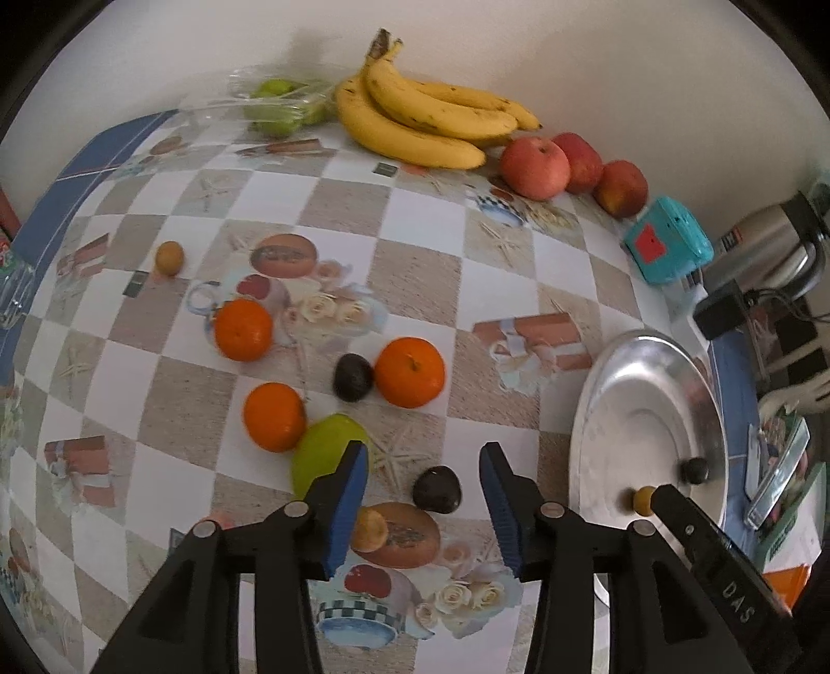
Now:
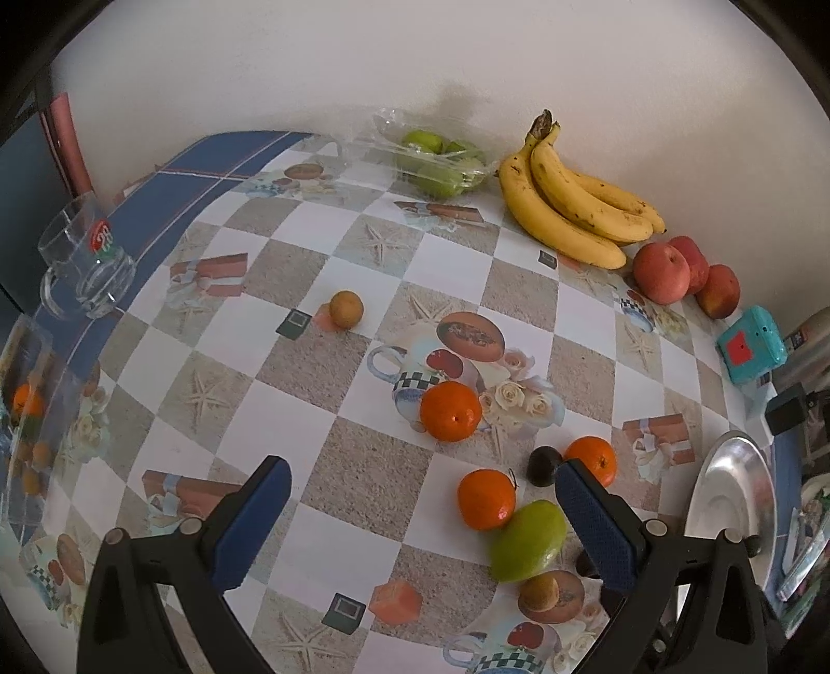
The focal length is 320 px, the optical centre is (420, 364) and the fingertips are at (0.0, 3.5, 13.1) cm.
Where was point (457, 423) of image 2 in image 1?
[241, 339]
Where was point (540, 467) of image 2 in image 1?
[338, 377]
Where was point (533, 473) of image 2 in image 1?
[338, 386]
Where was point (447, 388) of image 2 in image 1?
[233, 307]
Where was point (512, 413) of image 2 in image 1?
[320, 325]
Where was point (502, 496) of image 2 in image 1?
[283, 409]
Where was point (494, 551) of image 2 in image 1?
[292, 474]
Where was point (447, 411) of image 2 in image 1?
[231, 329]
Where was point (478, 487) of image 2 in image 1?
[258, 402]
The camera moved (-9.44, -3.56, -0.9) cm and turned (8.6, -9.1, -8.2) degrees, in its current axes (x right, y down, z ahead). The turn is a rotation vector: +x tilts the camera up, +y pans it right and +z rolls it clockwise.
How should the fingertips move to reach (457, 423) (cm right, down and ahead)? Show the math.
Match in image 1: (241, 339)
Lens distortion: too large to triangulate
Depth ~ 18.1 cm
Right of the camera = (x - centre x) * depth / focal length = (457 - 420) * 18.1 / 320 = 2.1 cm
Down from the camera = (y - centre y) * depth / focal length = (423 - 364) * 18.1 / 320 = 3.3 cm
From the fingertips = (right, down, depth) - fingertips = (2.1, 3.3, 18.1) - (0.0, 3.5, 13.1) = (2.1, -0.2, 5.0) cm
If I closed now, would that point be between the fingertips? no
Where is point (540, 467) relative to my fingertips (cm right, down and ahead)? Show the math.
Match in image 1: (338, 377)
Lens distortion: too large to triangulate
Depth ~ 18.2 cm
Right of the camera ~ 7.5 cm
Down from the camera ~ 6.4 cm
From the fingertips = (right, down, depth) - fingertips = (7.5, 6.4, 18.2) - (0.0, 3.5, 13.1) = (7.5, 2.9, 5.1) cm
If I closed now, would that point be between the fingertips? no
